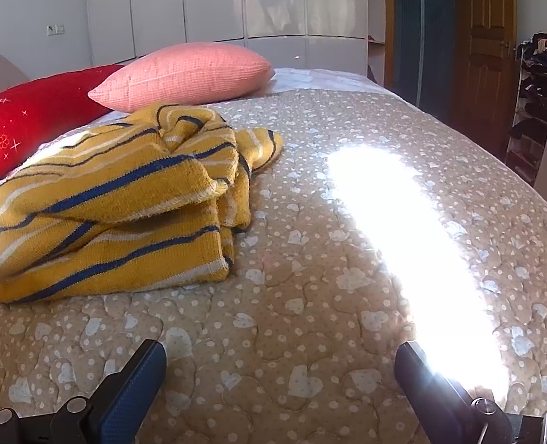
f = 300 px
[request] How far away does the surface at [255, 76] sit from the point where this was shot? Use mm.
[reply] 562
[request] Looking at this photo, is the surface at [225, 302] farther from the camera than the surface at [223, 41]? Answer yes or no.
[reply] no
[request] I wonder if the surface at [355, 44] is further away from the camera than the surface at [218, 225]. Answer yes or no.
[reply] yes
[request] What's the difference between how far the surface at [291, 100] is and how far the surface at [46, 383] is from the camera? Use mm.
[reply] 479
